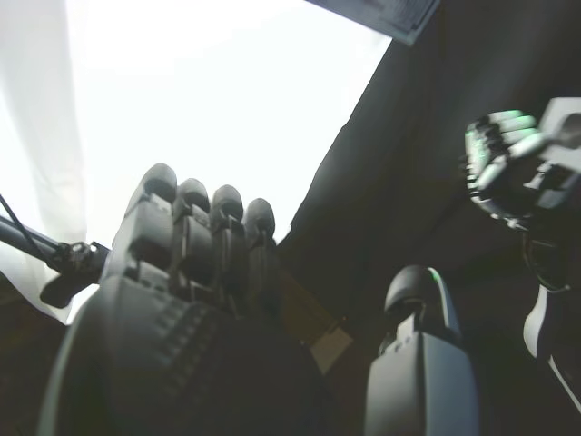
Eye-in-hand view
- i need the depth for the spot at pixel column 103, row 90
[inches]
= 8.2
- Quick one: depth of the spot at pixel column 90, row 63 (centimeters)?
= 19.0
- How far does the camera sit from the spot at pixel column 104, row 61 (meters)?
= 0.195
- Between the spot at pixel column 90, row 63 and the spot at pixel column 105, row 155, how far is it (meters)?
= 0.076
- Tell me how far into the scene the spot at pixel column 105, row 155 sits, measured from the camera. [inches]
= 9.8
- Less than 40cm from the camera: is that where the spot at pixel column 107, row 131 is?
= Yep
